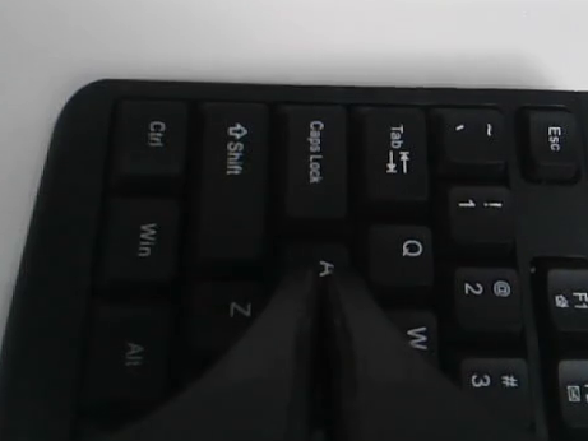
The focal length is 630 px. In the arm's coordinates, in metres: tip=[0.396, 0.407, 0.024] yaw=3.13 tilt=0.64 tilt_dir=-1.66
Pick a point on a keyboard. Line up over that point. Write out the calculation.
Keyboard: at (480, 207)
Going straight down, the gripper lands at: (308, 346)
Error right in the picture ~ 0.038 m
Error up in the picture ~ 0.031 m
Picture right, in the arm's axes = (cos(yaw), sin(yaw)) = (cos(3.13), sin(3.13)) = (-1.000, 0.012)
Picture up, in the arm's axes = (-sin(yaw), cos(yaw)) = (-0.012, -1.000)
Move = error right * picture right + error up * picture up = 0.038 * (-1.000, 0.012) + 0.031 * (-0.012, -1.000) = (-0.038, -0.031) m
Target = tip + move = (0.396, 0.407) + (-0.038, -0.031) = (0.358, 0.376) m
Length of the move = sqrt((-0.038)**2 + (-0.031)**2) = 0.049 m
Already lined up (within 0.02 m)? 0.049 >= 0.02, so no
